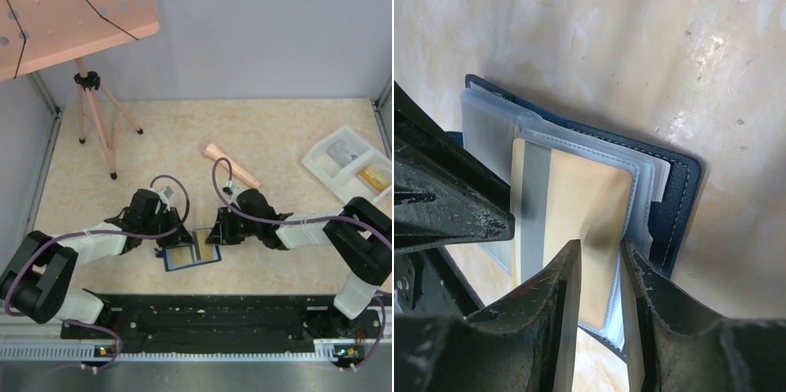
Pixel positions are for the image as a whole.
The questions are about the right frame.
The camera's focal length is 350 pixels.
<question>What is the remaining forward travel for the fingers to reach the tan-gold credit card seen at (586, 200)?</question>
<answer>1.4 cm.</answer>
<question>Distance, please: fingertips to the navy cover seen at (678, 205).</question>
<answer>3.8 cm.</answer>
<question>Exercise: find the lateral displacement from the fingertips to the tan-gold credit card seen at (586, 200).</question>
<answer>0.6 cm to the left.</answer>
